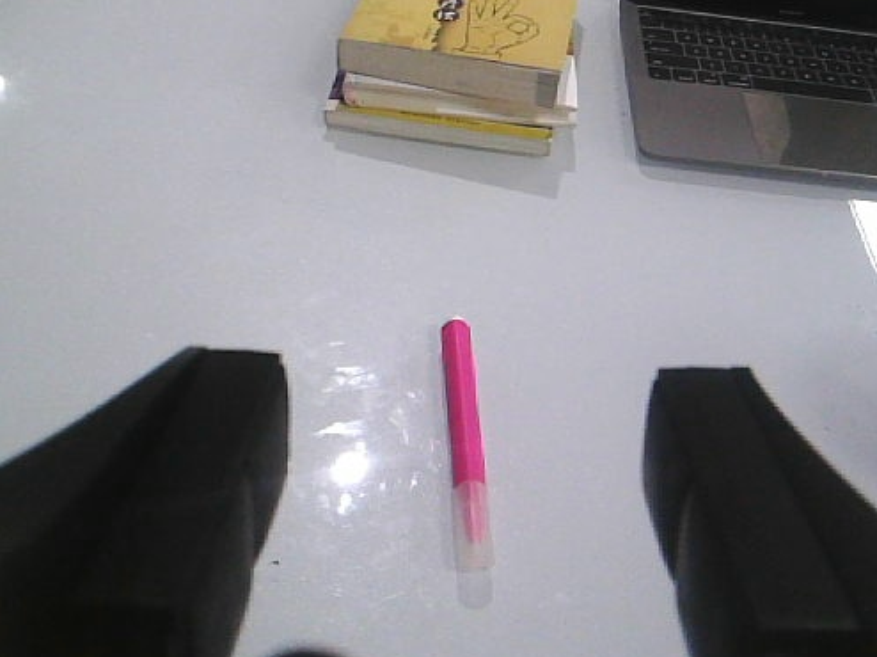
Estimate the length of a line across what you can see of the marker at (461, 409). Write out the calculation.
Physical size ≈ 12.6 cm
Endpoints: (453, 318), (476, 569)
Size in pixels = √((476 - 453)² + (569 - 318)²) = 252 px
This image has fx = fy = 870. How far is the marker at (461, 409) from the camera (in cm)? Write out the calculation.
Distance = focal length · physical size / size in pixels = 870 · 12.6 / 252 = 43.5 cm
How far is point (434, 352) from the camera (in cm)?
46.3
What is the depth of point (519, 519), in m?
0.401
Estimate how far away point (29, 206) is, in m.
0.503
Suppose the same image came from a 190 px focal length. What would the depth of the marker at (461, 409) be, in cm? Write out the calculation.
Distance = focal length · physical size / size in pixels = 190 · 12.6 / 252 = 9.5 cm
